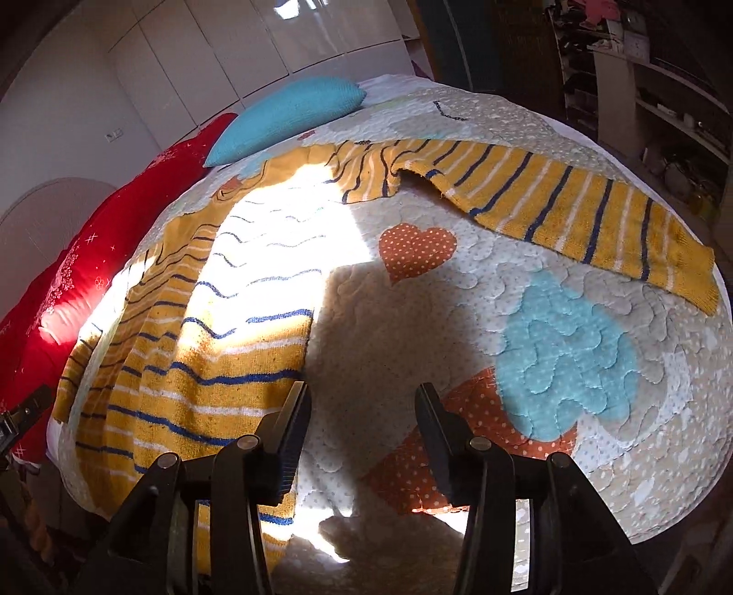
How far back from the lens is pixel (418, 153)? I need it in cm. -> 26.9
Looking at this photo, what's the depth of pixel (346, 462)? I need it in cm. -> 12.9
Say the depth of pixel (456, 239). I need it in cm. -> 18.5
